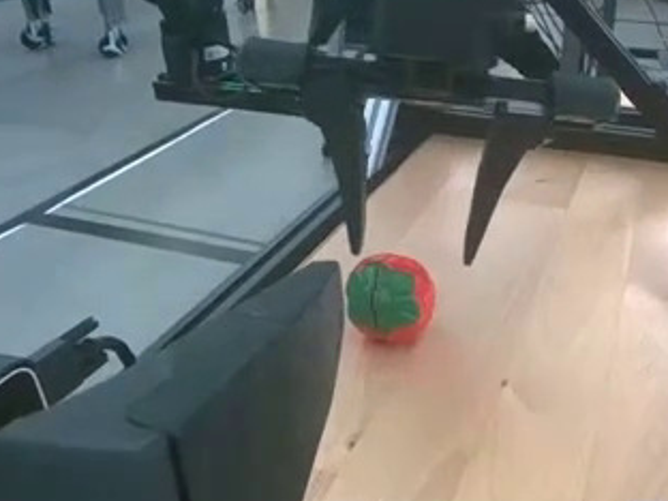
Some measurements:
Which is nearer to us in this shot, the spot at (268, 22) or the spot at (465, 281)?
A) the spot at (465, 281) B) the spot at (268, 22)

A

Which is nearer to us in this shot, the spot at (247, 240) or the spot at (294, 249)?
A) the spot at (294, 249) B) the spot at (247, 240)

A

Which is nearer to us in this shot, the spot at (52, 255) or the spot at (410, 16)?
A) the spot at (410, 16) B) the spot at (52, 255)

A

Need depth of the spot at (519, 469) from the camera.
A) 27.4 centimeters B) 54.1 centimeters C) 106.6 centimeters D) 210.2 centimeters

A

